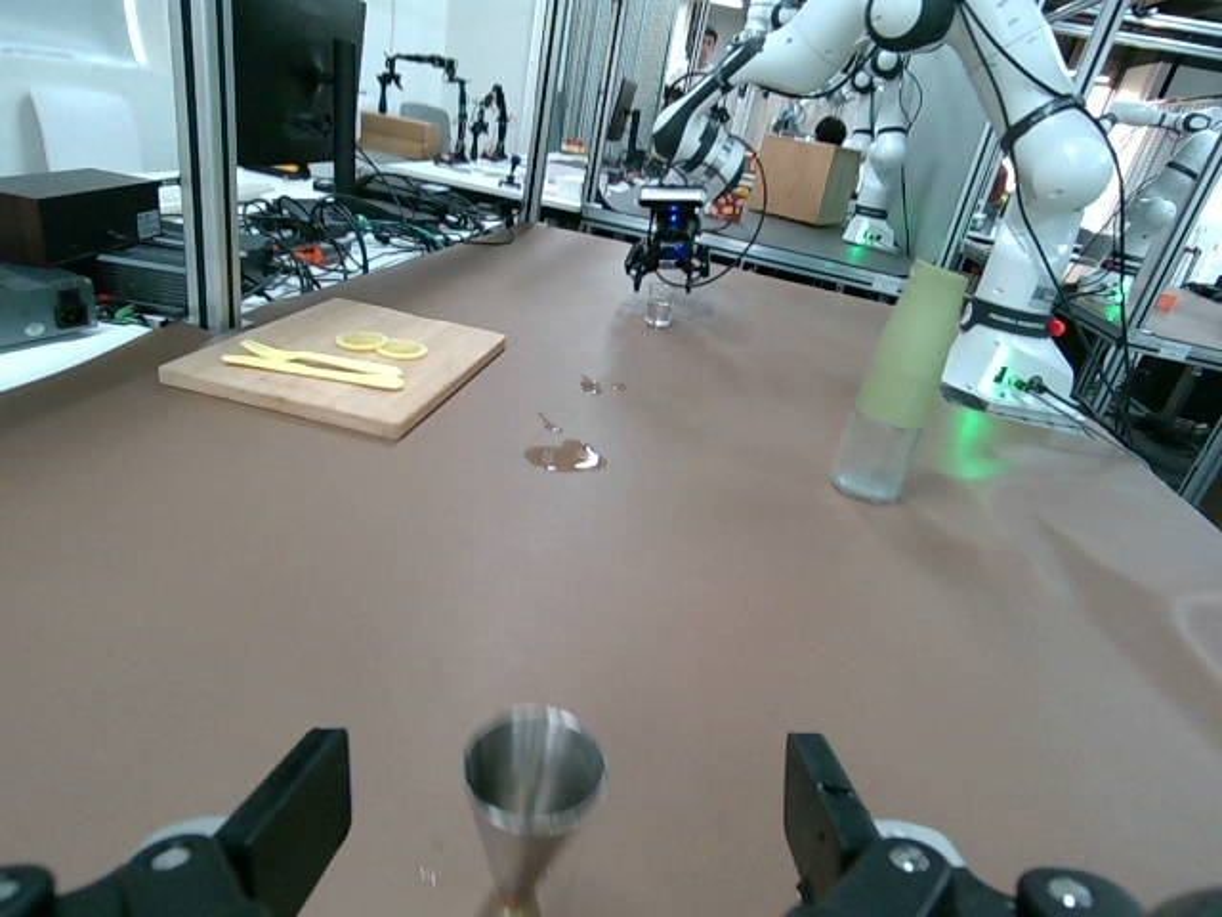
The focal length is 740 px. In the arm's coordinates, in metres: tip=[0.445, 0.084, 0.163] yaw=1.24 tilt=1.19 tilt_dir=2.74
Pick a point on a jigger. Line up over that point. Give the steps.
Jigger: at (533, 793)
Going straight down, the gripper lands: below the image
Gap right in the image ≈ -0.004 m
Gap up in the image ≈ 0.059 m
Image right, in the arm's axes = (cos(yaw), sin(yaw)) = (cos(1.24), sin(1.24)) = (0.325, 0.946)
Image up, in the arm's axes = (-sin(yaw), cos(yaw)) = (-0.946, 0.325)
Move = gap right × image right + gap up × image up = -0.004 × (0.325, 0.946) + 0.059 × (-0.946, 0.325) = (-0.057, 0.015) m
Target = tip + move = (0.445, 0.084) + (-0.057, 0.015) = (0.388, 0.099) m
Length of the move = √((-0.057)² + 0.015²) = 0.059 m
Lined up before moving (within 0.02 m)? 0.059 ≥ 0.02, so no
